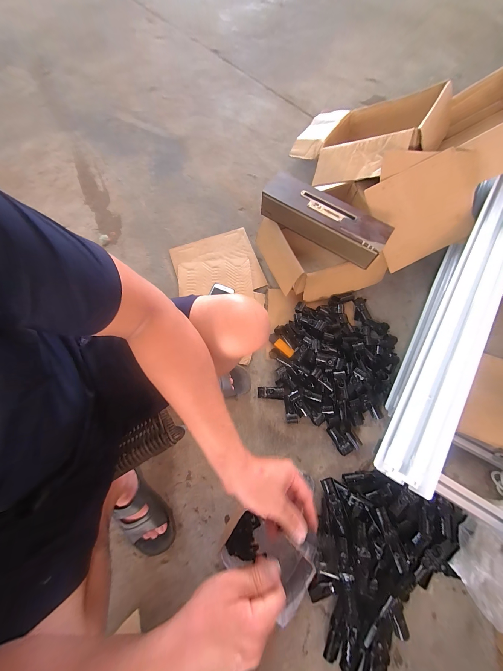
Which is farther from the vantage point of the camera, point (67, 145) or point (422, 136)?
point (67, 145)

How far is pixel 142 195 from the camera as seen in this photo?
973 millimetres

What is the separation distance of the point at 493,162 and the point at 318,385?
880mm

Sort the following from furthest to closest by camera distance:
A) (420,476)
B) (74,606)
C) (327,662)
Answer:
(327,662)
(420,476)
(74,606)

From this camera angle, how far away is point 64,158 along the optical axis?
1078 millimetres

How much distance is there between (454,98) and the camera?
879 millimetres

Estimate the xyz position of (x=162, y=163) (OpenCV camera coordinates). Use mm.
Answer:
(-395, -767, 1022)

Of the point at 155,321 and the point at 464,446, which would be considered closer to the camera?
the point at 155,321

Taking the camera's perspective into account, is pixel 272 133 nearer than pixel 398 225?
No

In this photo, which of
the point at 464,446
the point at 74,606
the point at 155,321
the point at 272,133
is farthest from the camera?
the point at 272,133

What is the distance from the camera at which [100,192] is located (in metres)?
0.97

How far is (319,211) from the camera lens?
0.67m

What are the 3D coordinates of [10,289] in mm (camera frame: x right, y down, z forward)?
(-167, -32, 159)

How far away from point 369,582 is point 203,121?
5.779ft

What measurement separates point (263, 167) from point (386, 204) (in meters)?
0.59

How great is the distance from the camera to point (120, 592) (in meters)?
0.58

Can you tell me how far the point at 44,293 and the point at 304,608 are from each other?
864 mm

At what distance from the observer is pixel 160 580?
0.58m

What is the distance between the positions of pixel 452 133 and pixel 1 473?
1.65m

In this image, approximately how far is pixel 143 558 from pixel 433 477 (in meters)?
0.75

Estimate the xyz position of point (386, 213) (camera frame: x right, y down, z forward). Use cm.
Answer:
(42.1, -38.1, 71.5)

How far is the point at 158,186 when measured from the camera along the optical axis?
0.98m

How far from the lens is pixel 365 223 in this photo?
2.146 feet
